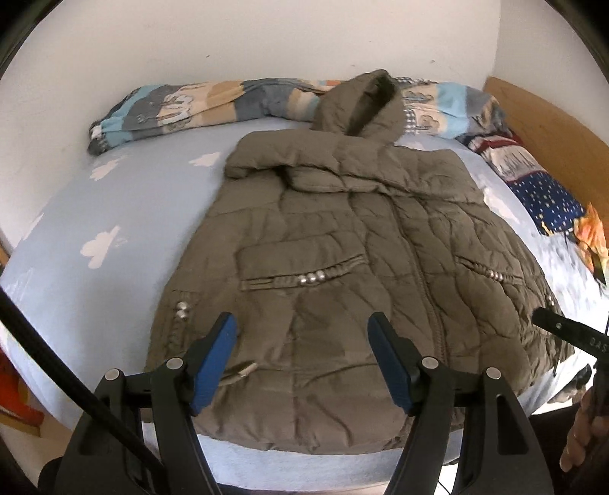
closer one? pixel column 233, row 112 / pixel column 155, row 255 Pixel column 155, row 255
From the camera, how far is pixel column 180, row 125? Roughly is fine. 60 centimeters
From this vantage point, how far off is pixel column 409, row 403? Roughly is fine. 6 centimeters
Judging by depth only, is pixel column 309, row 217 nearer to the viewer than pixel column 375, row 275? No
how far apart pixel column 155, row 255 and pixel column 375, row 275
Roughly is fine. 28 centimeters
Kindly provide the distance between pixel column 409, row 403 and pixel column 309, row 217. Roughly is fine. 25 centimeters
